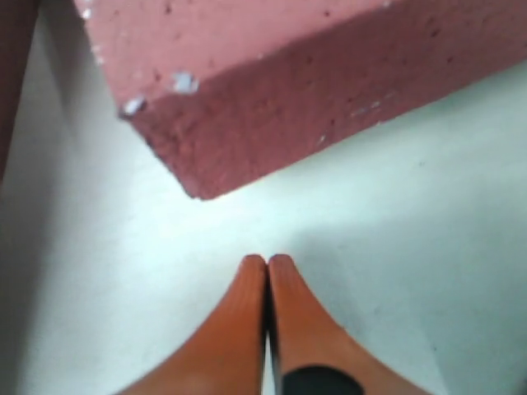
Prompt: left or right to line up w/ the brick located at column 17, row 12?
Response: Left.

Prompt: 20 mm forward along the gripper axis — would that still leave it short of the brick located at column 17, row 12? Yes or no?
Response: Yes.

